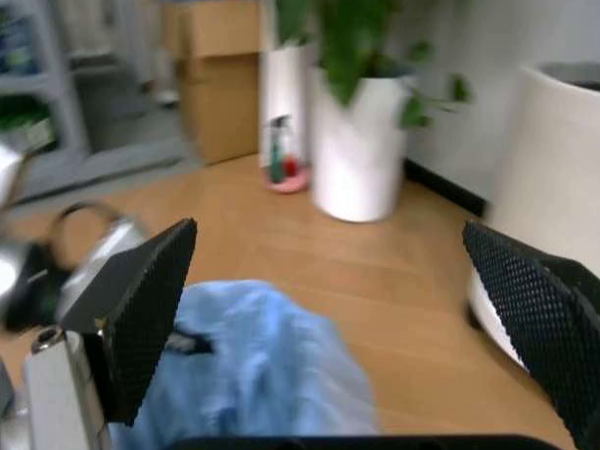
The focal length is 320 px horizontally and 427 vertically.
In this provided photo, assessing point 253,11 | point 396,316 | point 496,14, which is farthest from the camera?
point 253,11

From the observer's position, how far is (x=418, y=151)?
1.504m

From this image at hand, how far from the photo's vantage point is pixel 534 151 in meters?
0.635

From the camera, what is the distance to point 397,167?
49.43 inches

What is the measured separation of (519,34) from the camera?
106.8 cm

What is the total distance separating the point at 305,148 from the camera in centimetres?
154.5

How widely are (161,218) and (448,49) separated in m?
1.272

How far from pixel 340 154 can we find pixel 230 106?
0.672 meters

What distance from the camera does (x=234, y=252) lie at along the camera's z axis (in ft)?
3.629

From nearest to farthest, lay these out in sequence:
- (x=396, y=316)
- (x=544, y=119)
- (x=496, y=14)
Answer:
(x=544, y=119) < (x=396, y=316) < (x=496, y=14)

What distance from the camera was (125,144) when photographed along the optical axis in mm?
1657

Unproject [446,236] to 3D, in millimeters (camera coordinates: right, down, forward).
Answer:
(559, 31, 1205)

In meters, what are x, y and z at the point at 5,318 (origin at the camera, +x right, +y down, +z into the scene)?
(-0.260, 0.062, 0.272)

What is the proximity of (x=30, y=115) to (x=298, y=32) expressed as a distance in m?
1.204

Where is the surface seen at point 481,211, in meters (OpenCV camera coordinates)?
(0.738, -0.041, 1.287)

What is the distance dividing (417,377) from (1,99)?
68.94 inches

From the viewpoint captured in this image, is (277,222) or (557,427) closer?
(557,427)

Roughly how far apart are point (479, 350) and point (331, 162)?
2.174 ft

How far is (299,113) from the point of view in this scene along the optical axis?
4.726ft

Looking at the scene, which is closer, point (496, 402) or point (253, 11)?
point (496, 402)

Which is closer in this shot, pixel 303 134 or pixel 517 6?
pixel 517 6

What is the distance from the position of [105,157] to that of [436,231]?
143.2cm

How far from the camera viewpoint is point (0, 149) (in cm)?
25.5
